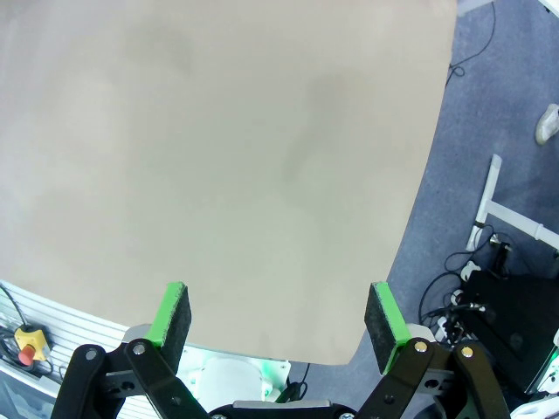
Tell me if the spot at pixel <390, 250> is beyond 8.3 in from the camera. Yes.
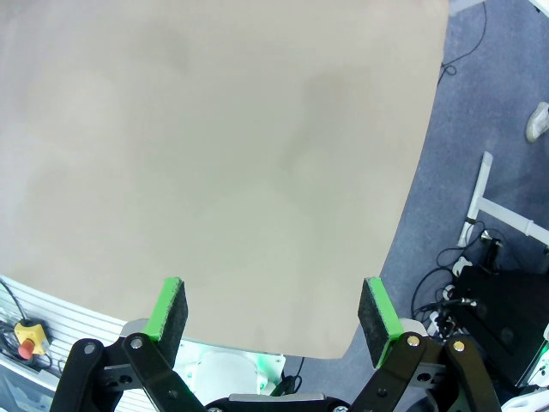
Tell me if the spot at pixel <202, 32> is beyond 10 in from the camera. Yes.
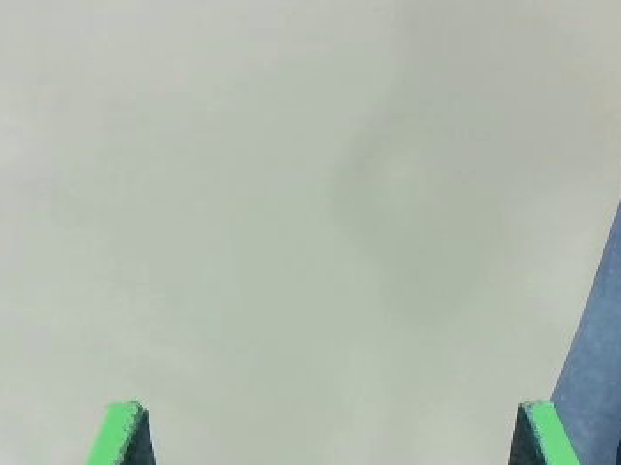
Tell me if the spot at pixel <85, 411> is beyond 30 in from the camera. No.
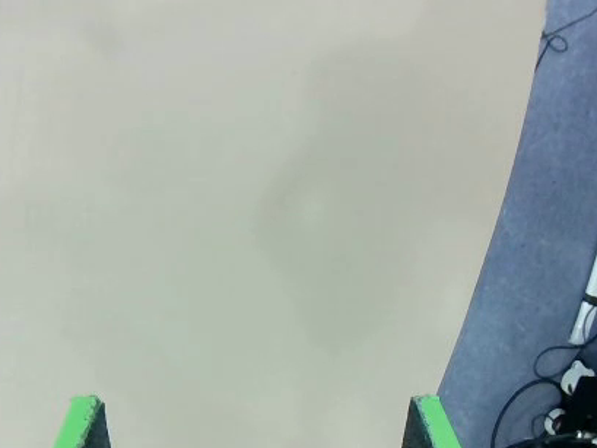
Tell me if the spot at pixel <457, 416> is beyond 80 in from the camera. No.
